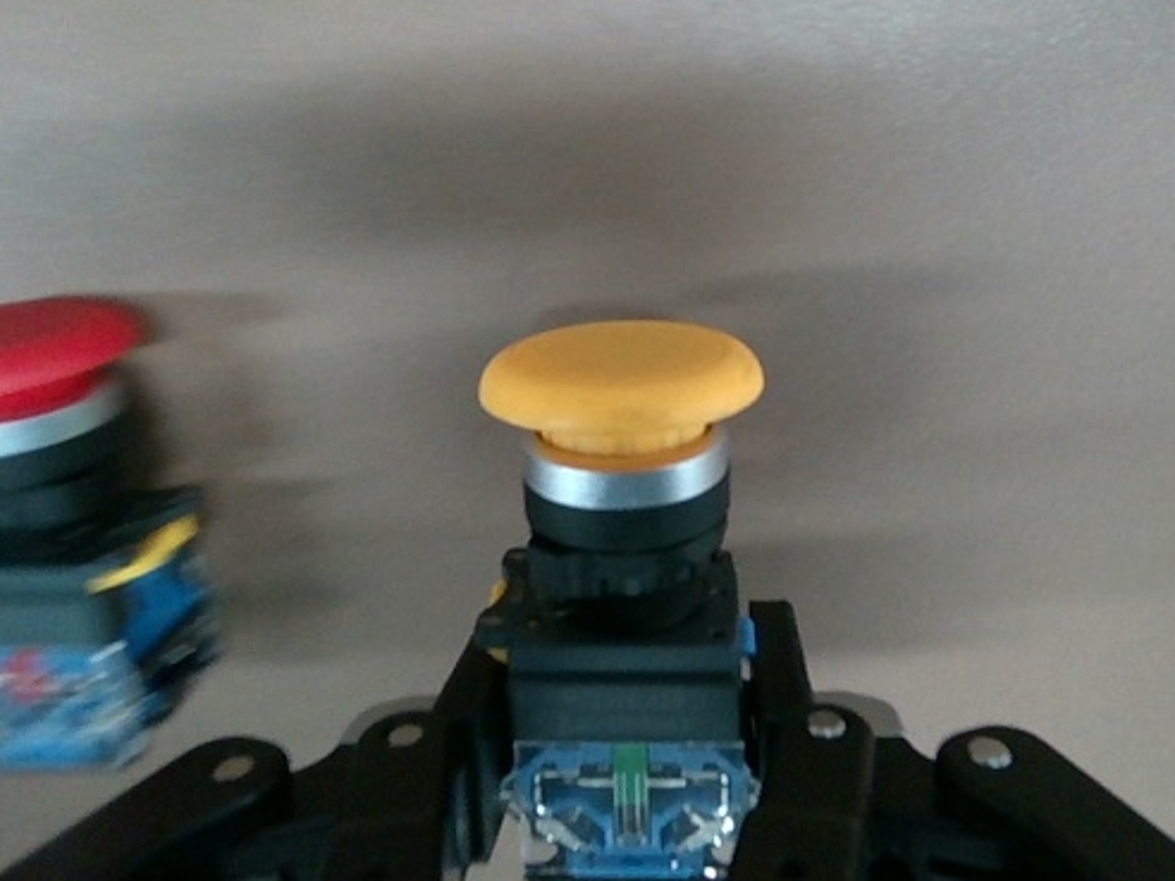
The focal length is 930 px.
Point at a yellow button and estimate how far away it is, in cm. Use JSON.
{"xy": [631, 387], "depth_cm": 11.9}
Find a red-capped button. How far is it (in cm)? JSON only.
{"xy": [15, 359], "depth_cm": 14.7}
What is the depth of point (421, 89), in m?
0.159
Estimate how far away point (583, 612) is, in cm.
12.8
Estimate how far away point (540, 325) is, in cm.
17.0
